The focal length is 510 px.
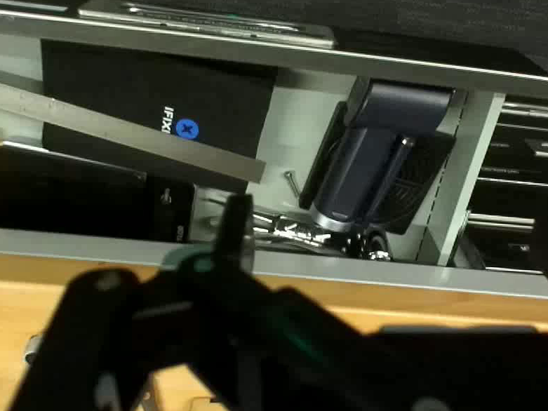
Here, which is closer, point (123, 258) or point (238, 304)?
point (238, 304)

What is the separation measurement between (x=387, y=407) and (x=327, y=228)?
18.21 inches

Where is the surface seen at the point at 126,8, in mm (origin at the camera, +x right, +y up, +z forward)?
(-127, 171, 449)

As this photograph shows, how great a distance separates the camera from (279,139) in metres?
0.542

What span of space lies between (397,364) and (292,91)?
461mm

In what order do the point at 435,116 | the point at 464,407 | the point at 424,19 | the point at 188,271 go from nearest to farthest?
the point at 464,407
the point at 188,271
the point at 435,116
the point at 424,19

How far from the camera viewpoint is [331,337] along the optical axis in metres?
0.085

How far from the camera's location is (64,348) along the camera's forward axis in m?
0.091

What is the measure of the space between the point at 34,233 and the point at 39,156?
10.7 cm

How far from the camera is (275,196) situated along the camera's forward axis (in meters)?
0.577

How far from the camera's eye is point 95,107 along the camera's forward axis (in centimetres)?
52.1

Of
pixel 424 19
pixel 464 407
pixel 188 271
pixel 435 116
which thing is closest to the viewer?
pixel 464 407

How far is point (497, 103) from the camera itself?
1.548 feet

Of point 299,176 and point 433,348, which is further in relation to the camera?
point 299,176

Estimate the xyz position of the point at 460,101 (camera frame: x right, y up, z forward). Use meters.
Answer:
(0.185, 0.104, 0.499)

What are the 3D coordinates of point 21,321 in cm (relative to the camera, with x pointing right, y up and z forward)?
(-22.2, -10.2, 47.0)

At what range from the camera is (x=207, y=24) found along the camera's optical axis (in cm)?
43.8

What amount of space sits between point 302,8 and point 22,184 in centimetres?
89.5

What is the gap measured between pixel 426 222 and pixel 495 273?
98mm

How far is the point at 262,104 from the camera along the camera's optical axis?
1.591ft

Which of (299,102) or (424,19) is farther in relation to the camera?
(424,19)

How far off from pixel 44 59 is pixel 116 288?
1.538 feet

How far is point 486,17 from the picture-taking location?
4.034 feet
